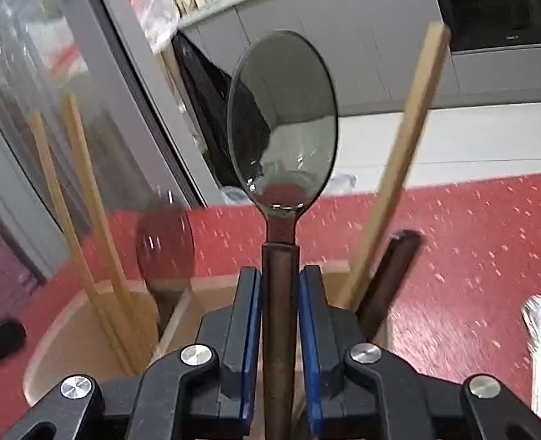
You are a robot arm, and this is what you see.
1. If I drew a straight line from the spot at pixel (476, 53) to the spot at pixel (67, 321), how long would it be in inches?
69.2 inches
2. What is the depth value of the spot at pixel (447, 64) in inches?
60.0 inches
3. Tell me the distance from the viewpoint to the spot at pixel (345, 303). Answer in inches.
5.1 inches
4. Pick the nearer of the spot at pixel (404, 174) and the spot at pixel (141, 51).
the spot at pixel (404, 174)
5. Distance of the spot at pixel (44, 361) from the lens in inches?
6.3 inches
